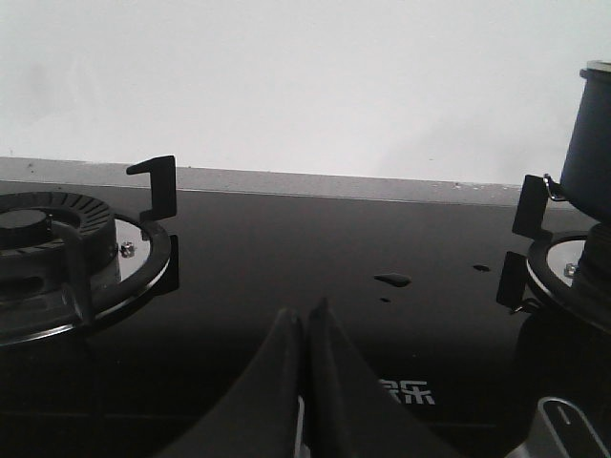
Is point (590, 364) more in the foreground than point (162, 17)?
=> yes
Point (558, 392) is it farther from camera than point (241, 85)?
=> no
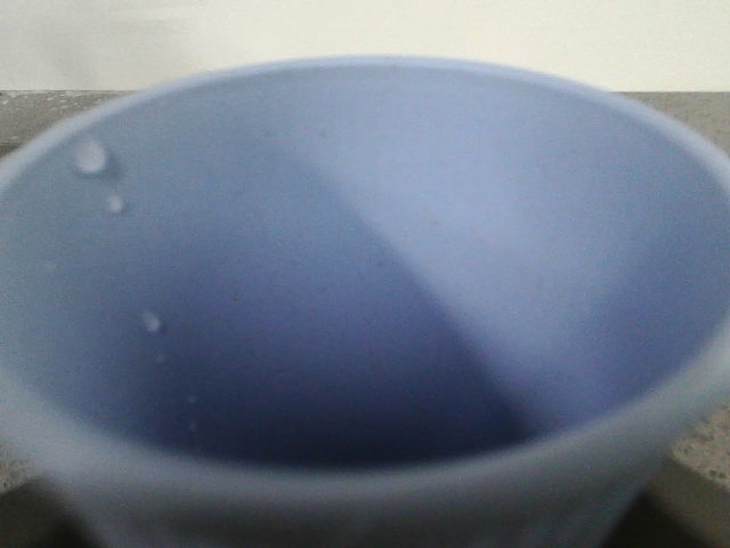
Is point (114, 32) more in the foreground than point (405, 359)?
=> no
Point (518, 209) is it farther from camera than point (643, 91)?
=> no
